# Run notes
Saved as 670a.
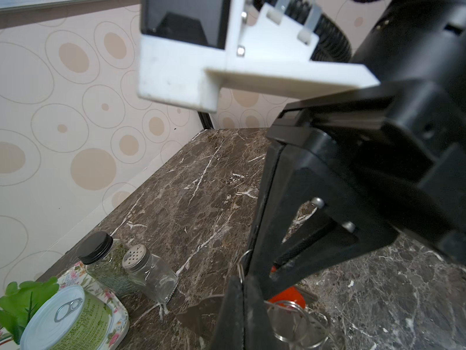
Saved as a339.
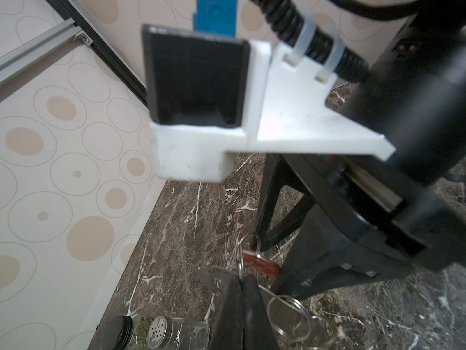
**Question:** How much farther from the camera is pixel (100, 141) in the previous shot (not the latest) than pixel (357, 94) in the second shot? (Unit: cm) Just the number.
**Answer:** 44.7

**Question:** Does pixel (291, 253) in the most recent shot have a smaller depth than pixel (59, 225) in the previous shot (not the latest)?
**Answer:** yes

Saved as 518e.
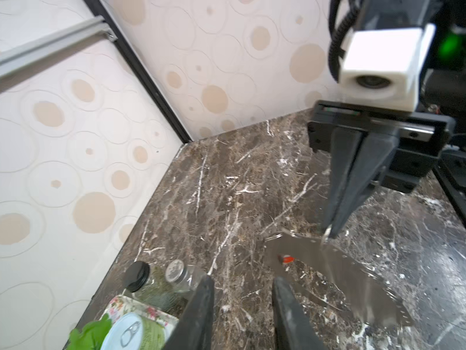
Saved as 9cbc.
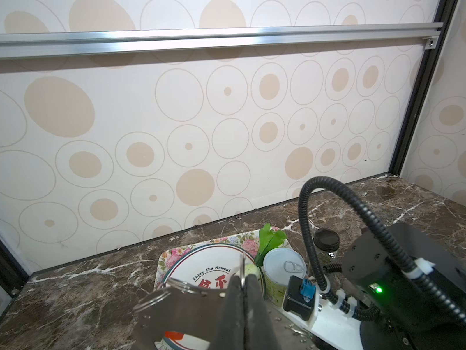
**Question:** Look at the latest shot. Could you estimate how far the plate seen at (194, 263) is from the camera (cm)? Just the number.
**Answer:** 42.6

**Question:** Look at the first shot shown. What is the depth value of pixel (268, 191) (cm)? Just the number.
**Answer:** 10.7

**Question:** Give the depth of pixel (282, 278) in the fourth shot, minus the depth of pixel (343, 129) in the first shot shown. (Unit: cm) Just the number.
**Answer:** 25.0

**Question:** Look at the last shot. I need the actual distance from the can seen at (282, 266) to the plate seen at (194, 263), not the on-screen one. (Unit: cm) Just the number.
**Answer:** 19.0

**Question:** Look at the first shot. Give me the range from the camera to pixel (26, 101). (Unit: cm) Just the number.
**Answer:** 42.5

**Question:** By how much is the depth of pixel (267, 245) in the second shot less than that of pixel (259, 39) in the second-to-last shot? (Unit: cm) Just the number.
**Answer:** 41.3

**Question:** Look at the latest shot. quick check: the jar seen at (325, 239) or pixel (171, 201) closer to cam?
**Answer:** jar seen at (325, 239)

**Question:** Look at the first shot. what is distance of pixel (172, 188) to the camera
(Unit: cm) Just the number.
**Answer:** 53.3

